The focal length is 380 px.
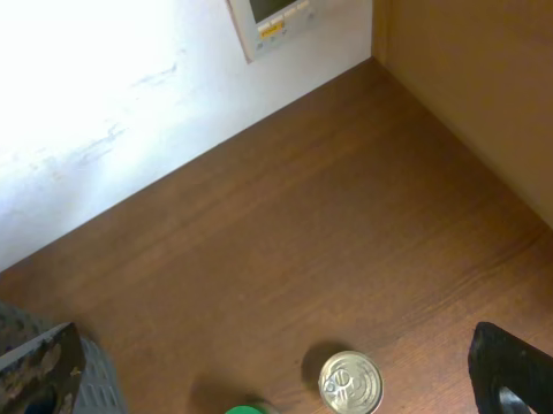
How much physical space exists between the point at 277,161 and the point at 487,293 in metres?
0.36

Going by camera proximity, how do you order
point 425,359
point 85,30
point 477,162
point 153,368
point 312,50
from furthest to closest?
1. point 312,50
2. point 477,162
3. point 153,368
4. point 425,359
5. point 85,30

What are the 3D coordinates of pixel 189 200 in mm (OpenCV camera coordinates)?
(-145, -11, 627)

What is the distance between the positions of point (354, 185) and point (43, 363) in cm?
53.9

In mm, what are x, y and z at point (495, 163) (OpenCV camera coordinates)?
(322, -63, 542)

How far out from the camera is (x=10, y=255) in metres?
0.62

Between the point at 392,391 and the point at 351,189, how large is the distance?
28.6 cm

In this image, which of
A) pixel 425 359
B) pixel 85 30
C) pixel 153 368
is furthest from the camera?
pixel 153 368

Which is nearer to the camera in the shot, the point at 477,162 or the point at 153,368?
the point at 153,368

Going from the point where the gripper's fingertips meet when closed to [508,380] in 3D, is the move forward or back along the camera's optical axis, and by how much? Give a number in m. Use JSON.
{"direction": "back", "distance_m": 0.020}

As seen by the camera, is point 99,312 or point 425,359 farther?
point 99,312

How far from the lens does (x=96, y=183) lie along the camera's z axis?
59.3 centimetres

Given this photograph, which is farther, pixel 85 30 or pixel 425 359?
pixel 425 359

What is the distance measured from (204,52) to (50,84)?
0.636 feet

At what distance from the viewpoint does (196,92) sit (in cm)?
55.4

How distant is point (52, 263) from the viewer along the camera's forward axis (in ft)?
2.05

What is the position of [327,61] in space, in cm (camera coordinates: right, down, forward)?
(8.8, -25.0, 63.9)

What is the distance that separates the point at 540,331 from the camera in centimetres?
45.6

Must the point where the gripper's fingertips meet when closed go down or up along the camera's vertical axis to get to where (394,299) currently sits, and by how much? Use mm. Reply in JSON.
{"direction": "down", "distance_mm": 91}

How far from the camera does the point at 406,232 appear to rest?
539 millimetres

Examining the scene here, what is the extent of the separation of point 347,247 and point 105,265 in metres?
0.39

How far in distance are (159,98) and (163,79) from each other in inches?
1.18

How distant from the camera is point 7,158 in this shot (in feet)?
1.58

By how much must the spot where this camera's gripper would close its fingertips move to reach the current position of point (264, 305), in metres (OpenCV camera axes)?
(-0.017, 0.105, 0.437)

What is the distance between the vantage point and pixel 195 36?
48.2 centimetres

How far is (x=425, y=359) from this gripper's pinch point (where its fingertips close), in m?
0.45

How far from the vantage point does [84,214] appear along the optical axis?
2.080 ft
